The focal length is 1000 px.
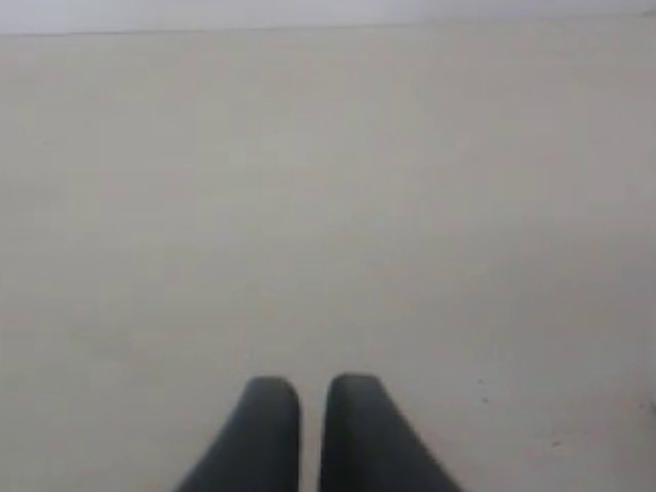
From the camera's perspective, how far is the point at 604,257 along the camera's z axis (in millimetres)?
424

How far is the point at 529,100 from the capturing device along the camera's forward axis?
563 mm

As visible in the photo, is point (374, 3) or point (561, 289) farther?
point (374, 3)

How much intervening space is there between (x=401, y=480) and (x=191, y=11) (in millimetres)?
588

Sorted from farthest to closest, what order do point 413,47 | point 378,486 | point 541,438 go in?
point 413,47 > point 541,438 > point 378,486

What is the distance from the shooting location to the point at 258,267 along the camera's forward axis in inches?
16.31

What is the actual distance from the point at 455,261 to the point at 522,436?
4.21 inches

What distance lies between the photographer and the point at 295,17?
0.66 m

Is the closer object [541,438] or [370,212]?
[541,438]

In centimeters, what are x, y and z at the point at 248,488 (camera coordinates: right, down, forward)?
(-0.7, 2.1, 8.7)

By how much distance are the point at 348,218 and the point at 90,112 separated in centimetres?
17.7

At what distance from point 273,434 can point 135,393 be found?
25.6 cm

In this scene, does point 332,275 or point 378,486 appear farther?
point 332,275

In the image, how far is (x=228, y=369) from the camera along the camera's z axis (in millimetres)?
358

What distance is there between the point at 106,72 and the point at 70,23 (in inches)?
2.69

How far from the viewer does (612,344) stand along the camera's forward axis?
37.2 centimetres

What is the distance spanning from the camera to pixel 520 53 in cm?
62.2

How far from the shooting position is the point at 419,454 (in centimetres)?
9.5

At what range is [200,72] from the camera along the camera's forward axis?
1.942 feet

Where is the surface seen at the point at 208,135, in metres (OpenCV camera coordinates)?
(-0.063, -0.058, 0.521)

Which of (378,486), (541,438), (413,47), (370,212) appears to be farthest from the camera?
(413,47)

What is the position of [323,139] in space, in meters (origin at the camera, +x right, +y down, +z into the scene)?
(-0.002, -0.056, 0.518)

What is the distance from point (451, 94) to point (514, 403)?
0.866ft
